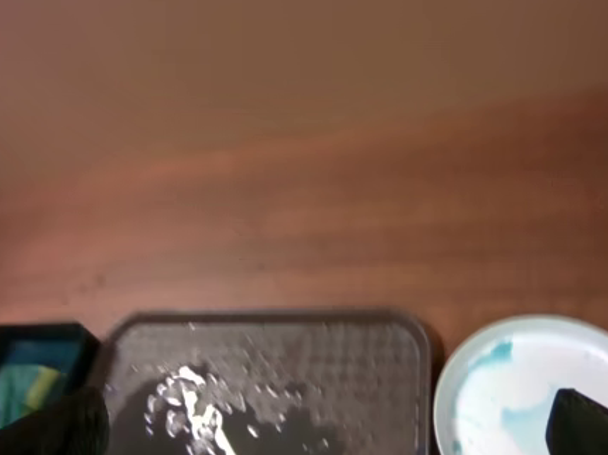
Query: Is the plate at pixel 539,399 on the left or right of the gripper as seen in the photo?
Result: Right
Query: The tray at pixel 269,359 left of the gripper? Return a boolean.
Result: True
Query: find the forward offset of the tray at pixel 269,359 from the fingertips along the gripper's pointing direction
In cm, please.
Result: Around 33.1 centimeters
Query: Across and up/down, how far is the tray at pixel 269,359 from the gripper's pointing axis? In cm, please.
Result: 6.7 centimeters to the left; 25.5 centimeters down
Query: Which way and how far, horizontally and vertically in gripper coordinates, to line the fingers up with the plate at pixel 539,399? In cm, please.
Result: 18.4 centimeters to the right; 22.1 centimeters down
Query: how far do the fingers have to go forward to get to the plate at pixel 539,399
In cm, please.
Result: Around 23.6 centimeters
